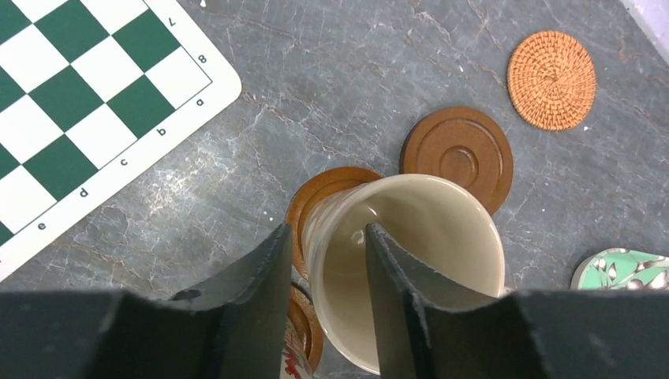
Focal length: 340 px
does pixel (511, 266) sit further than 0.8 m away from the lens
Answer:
No
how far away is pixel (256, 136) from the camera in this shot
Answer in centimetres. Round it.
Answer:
28 cm from the camera.
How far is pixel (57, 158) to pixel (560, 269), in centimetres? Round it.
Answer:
I get 46 cm.
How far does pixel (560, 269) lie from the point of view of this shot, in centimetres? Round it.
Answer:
34 cm, roughly.
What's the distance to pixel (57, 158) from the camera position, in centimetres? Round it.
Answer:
Estimated at 25 cm.
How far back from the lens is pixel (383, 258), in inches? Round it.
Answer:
I'd say 4 in.
